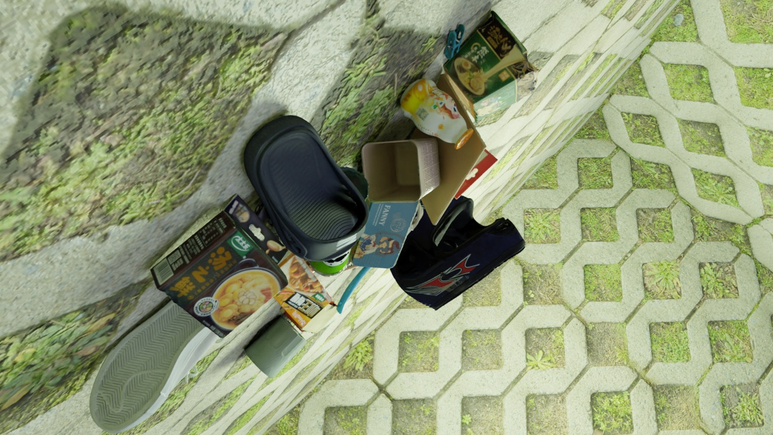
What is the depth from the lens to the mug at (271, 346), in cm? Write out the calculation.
Edge pixels: (254, 364), (294, 324)
Actual size across the view ≈ 12.0 cm
Apparent size = √((294 - 254)² + (364 - 324)²) = 57 px
Focal length ≈ 550 px
Depth = focal length · actual size / apparent size = 550 · 12.0 / 57 = 115.8 cm
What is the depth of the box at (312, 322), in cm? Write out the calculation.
Edge pixels: (284, 310), (337, 311)
Actual size across the view ≈ 11.5 cm
Apparent size = √((337 - 284)² + (311 - 310)²) = 53 px
Depth = focal length · actual size / apparent size = 550 · 11.5 / 53 = 119.3 cm
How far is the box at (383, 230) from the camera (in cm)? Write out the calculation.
Edge pixels: (398, 202), (376, 268)
Actual size across the view ≈ 12.4 cm
Apparent size = √((398 - 376)² + (268 - 202)²) = 70 px
Depth = focal length · actual size / apparent size = 550 · 12.4 / 70 = 97.4 cm
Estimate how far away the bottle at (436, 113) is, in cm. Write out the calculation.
Edge pixels: (408, 86), (465, 142)
Actual size across the view ≈ 11.2 cm
Apparent size = √((465 - 408)² + (142 - 86)²) = 80 px
Depth = focal length · actual size / apparent size = 550 · 11.2 / 80 = 77.0 cm
